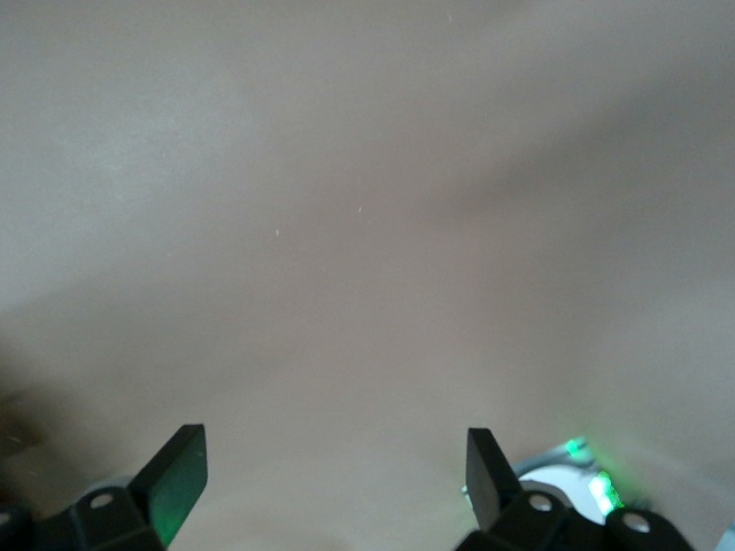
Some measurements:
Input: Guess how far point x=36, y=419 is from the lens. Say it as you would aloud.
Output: Twenty-four inches
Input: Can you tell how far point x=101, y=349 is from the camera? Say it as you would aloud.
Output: Twenty-three inches
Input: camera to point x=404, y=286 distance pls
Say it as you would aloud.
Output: Twenty-two inches
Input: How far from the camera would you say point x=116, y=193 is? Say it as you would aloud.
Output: Nineteen inches
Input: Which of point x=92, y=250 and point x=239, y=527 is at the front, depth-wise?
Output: Point x=92, y=250
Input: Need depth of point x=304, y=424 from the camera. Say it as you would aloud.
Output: Twenty-five inches
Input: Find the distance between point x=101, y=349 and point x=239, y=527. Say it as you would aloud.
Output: Fourteen inches
